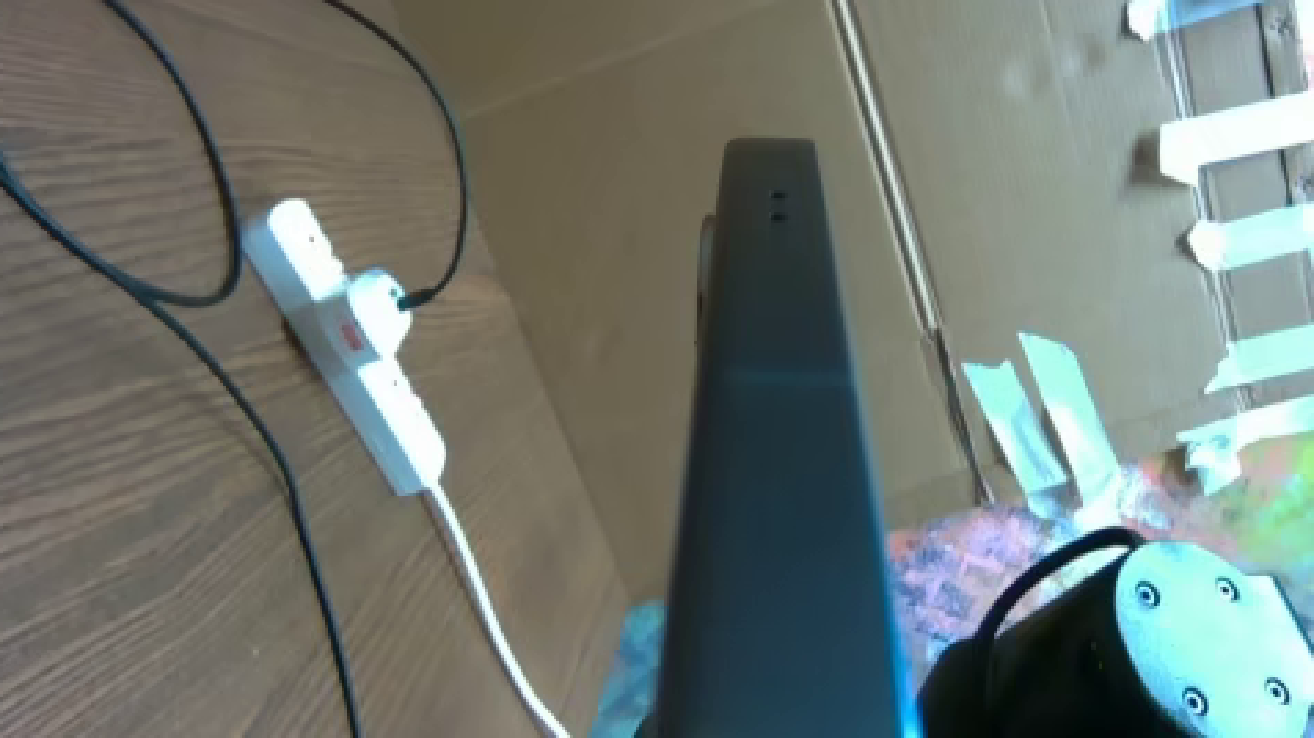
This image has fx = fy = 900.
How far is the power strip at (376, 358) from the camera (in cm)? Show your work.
Real size ≈ 20.2 cm
Endpoints: (281, 202), (442, 465)
Size in the image = √((442 − 281)² + (465 − 202)²) = 308 px
Depth = focal length × real size / size in the image = 900 × 20.2 / 308 = 59.0 cm
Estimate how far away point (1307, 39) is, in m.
0.894
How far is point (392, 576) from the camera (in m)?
0.583
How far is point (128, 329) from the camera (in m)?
0.423
